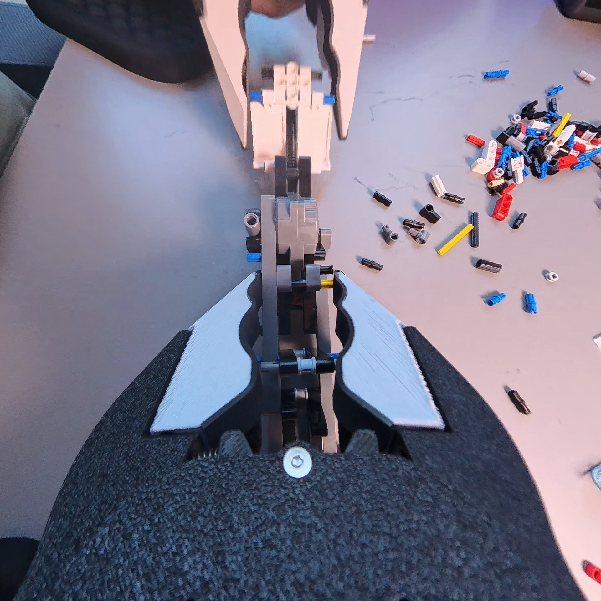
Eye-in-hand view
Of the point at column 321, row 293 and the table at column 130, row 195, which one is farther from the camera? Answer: the table at column 130, row 195
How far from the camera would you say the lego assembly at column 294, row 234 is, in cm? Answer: 13.9 centimeters
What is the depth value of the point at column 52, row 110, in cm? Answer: 20.1 centimeters
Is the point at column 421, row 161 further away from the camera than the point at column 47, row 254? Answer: yes
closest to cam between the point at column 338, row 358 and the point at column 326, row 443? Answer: the point at column 338, row 358
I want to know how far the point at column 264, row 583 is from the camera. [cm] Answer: 3.8 centimeters
